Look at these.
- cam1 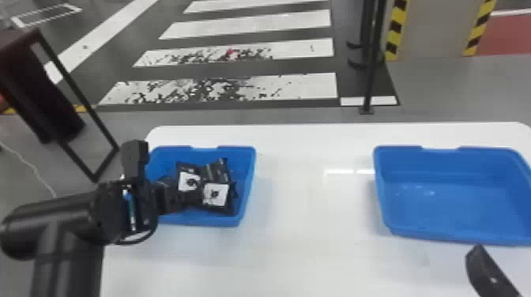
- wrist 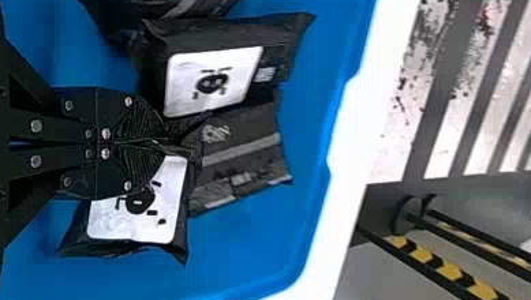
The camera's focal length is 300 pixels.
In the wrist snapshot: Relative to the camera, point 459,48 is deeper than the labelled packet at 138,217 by 6 ft.
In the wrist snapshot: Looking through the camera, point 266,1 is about 1 ft away.
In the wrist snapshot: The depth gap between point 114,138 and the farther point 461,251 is 7 ft.
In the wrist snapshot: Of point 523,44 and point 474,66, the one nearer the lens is point 474,66.
